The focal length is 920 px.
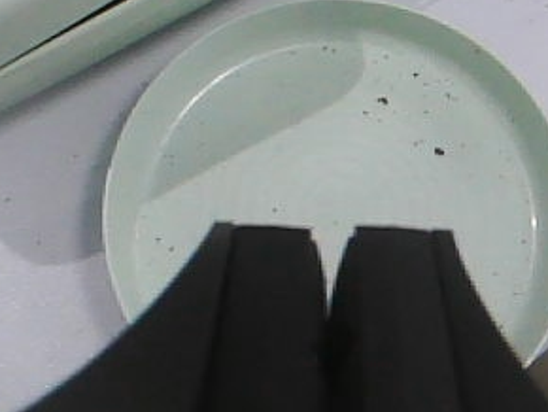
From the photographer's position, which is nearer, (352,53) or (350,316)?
(350,316)

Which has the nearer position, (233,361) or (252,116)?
(233,361)

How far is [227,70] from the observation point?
0.40 meters

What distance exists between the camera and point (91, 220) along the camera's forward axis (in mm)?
386

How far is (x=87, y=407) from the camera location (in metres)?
0.08

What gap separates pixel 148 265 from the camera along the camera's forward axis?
374 millimetres

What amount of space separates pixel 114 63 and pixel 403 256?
1.055 feet

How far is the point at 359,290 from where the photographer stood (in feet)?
0.33

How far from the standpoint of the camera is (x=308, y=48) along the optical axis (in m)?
0.40

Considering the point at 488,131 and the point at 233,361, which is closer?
the point at 233,361

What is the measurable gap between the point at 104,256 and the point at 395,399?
1.011 feet

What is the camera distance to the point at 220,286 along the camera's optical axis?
100mm

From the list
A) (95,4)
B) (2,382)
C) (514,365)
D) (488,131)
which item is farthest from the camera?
(488,131)

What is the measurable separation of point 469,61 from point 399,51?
0.102 ft

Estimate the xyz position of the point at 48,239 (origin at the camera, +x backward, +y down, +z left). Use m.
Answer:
(-0.384, 0.012, 0.090)

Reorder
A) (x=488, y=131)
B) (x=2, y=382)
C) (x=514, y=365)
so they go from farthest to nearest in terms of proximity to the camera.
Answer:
(x=488, y=131)
(x=2, y=382)
(x=514, y=365)

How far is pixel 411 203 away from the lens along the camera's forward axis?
38.3 centimetres

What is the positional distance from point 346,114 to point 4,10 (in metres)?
0.15

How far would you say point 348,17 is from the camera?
1.314 feet

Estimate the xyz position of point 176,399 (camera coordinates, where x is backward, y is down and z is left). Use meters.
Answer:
(-0.080, 0.016, 0.008)

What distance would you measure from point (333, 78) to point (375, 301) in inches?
12.19

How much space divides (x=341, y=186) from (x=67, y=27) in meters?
0.13

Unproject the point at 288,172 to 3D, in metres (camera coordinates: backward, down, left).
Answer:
(-0.387, -0.014, -0.006)
